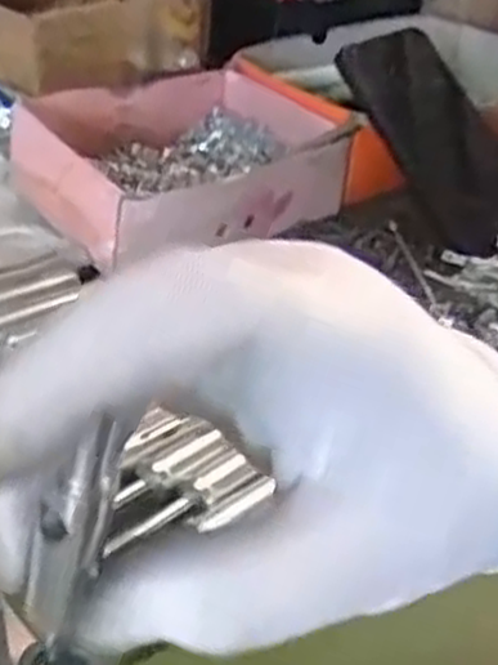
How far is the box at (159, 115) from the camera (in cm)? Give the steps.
Opposite edges: (19, 192), (363, 122)
Physical size: about 21.9 cm
Apparent size = sqrt((363 - 19)^2 + (192 - 122)^2) = 351 px
Focal length: about 980 px
Distance from the camera = focal length * physical size / apparent size = 980 * 21.9 / 351 = 61.1 cm
